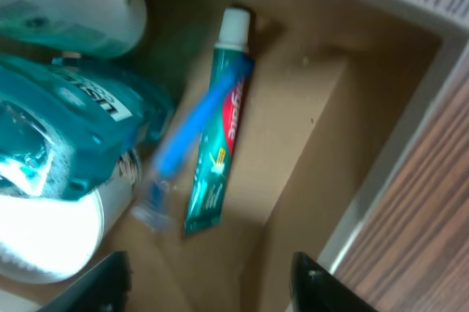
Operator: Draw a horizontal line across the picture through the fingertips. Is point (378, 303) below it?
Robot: Yes.
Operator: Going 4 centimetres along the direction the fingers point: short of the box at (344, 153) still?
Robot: Yes.
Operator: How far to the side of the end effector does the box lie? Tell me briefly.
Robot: About 6.7 centimetres right.
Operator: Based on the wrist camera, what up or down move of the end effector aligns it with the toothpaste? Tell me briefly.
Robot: Approximately 0.5 centimetres up.
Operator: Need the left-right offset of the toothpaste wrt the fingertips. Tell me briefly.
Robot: For the toothpaste: 0.7 centimetres right.
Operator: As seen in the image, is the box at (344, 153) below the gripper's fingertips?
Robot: No.
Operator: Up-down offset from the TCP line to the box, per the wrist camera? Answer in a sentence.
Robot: Shift 0.9 centimetres up to line up.
